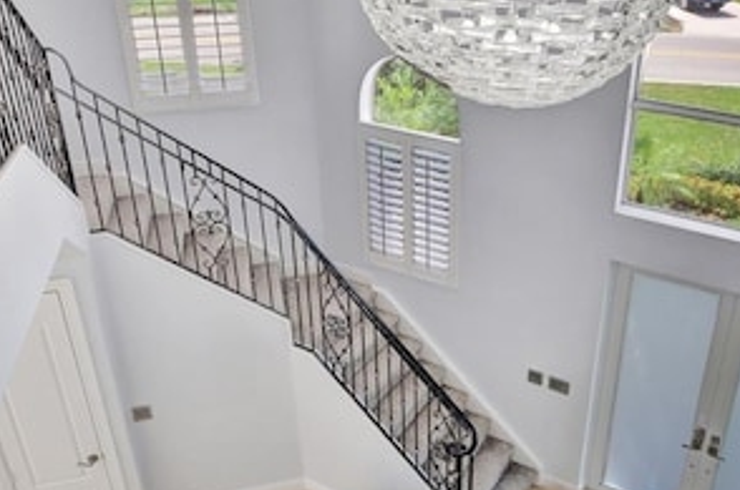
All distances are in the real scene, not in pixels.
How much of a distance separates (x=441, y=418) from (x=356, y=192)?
1923 mm

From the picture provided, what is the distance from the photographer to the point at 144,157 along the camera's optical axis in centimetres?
596

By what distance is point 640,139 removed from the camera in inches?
179

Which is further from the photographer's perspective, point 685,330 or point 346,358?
point 346,358

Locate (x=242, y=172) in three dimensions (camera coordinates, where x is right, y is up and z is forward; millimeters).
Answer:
(-997, 609, 6267)

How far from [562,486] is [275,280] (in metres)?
2.81

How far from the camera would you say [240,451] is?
19.5ft

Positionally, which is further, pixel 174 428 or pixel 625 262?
pixel 174 428

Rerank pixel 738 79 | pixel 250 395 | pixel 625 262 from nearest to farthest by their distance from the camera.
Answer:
1. pixel 738 79
2. pixel 625 262
3. pixel 250 395

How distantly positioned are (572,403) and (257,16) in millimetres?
3794

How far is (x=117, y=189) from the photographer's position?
6109 millimetres

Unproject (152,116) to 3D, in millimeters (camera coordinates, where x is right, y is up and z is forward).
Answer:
(-1625, 999, 5965)

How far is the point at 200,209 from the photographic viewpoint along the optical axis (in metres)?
6.34

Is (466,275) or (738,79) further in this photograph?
(466,275)

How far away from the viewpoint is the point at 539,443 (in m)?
5.89

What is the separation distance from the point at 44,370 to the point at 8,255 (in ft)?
6.61

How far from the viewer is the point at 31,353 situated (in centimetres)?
513

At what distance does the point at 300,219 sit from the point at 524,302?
6.89 feet

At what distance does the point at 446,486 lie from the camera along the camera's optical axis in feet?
17.6

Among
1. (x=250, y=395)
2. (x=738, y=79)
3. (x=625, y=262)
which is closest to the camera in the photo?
(x=738, y=79)

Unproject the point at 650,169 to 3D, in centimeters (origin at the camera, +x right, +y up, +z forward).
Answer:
(181, 49, 458)

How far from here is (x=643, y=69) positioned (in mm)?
4329

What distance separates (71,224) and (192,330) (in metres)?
1.23
